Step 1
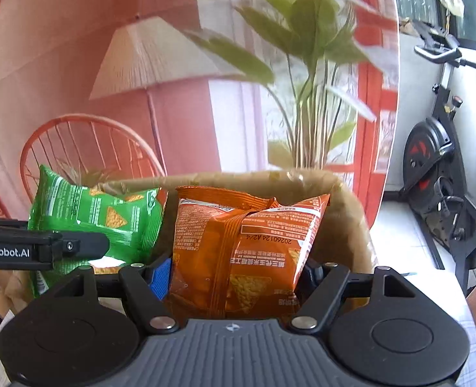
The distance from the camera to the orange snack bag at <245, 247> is 10.1 cm.
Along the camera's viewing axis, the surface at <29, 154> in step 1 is 39.2 cm out.
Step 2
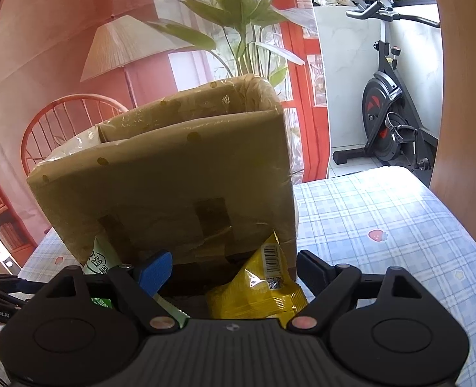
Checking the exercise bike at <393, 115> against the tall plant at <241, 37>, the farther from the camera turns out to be the exercise bike.
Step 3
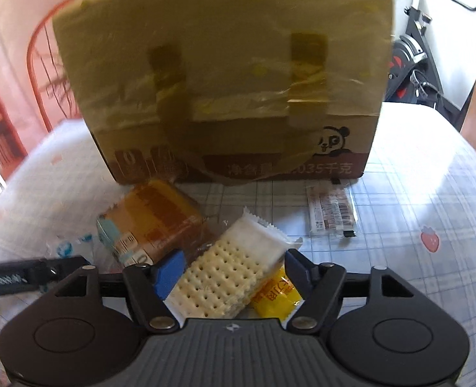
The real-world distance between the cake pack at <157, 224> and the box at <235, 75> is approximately 12.8 cm.
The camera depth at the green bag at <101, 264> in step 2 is 18.5 cm.
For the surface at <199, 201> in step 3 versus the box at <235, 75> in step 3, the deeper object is the surface at <199, 201> in step 3.
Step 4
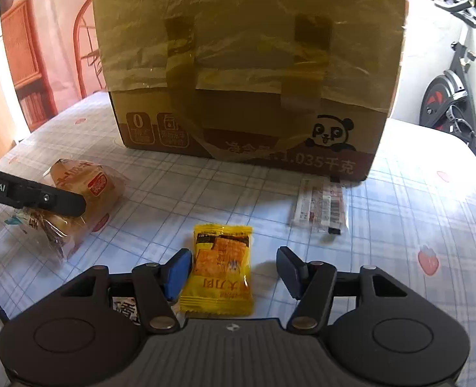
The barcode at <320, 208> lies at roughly 19.5 cm from the camera.
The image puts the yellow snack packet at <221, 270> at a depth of 13.1 cm.
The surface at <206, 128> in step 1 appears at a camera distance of 41.8 cm.
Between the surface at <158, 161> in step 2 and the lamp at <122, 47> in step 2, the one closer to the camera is the surface at <158, 161> in step 2.
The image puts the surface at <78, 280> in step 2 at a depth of 7.2 cm.
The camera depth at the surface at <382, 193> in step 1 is 52.0 cm.
